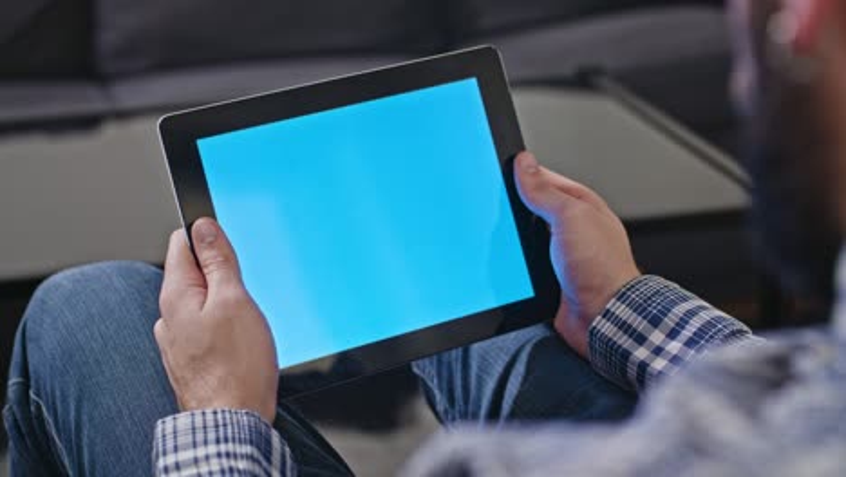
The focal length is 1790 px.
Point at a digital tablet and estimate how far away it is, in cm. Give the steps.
Location: (373, 210)
Edges: (167, 152), (546, 261)
Size in the image = sqrt((546 - 167)**2 + (261 - 152)**2) = 394 px
Actual size ~ 27.0 cm
Depth = focal length * actual size / size in the image = 1790 * 27.0 / 394 = 122.7 cm
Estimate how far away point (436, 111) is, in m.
1.24
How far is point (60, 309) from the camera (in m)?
1.26
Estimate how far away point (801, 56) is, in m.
0.85
